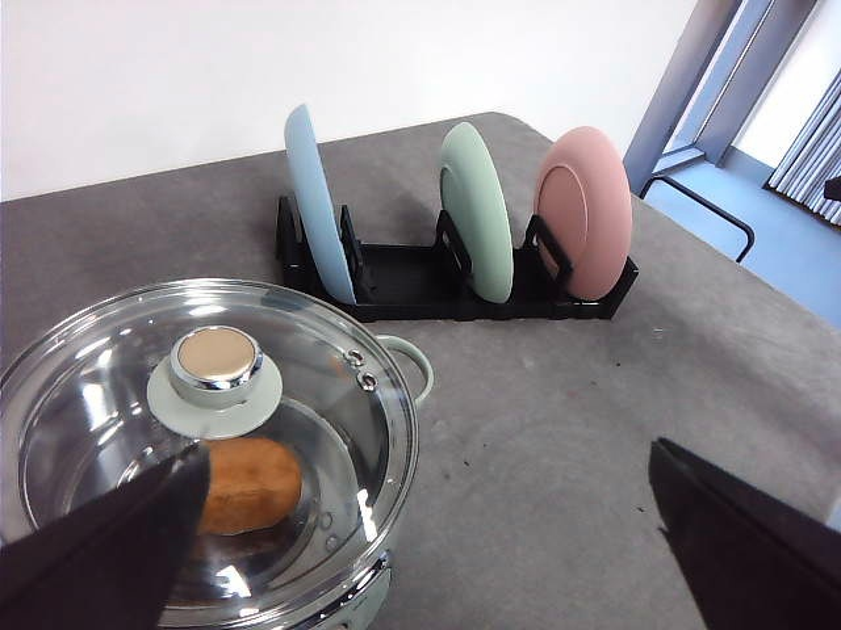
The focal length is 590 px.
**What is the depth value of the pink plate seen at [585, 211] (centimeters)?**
Close to 64.4 cm.

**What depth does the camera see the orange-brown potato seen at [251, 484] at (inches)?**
Around 14.7 in.

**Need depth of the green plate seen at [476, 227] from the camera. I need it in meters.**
Around 0.598 m.

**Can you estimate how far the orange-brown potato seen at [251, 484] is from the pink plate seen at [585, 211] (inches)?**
Around 17.4 in, point to point.

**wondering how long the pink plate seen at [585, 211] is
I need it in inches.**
Around 7.3 in, longest side.

